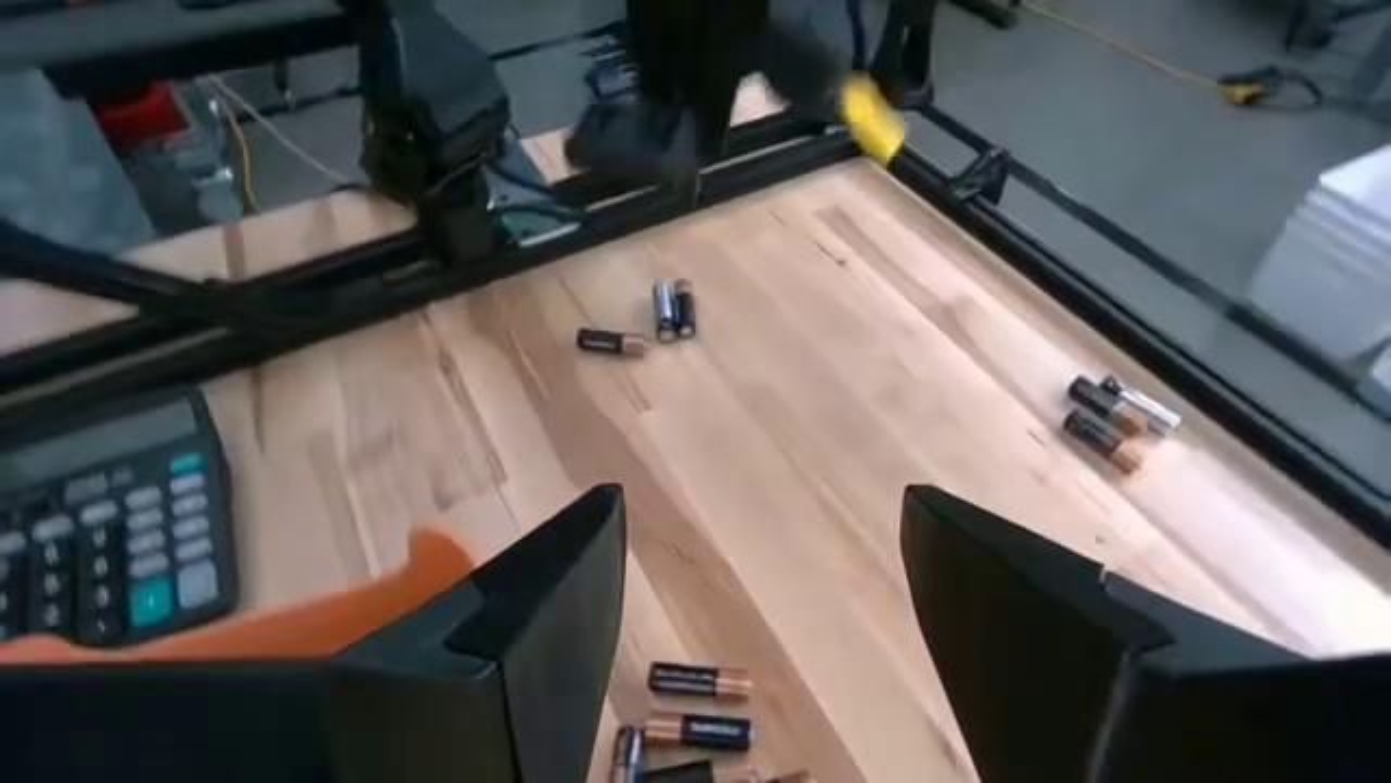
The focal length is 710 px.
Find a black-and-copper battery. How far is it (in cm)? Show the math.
Pixel: (718, 731)
Endpoints: (644, 727), (752, 735)
Size in pixels = √((752 − 644)² + (735 − 727)²) = 108 px
True size ≈ 5.1 cm
Distance = focal length × true size / size in pixels = 710 × 5.1 / 108 = 33.5 cm
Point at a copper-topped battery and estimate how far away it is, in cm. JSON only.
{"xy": [1094, 399], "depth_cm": 44.6}
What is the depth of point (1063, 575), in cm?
7.5
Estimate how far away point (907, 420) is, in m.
0.454
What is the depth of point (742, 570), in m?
0.388
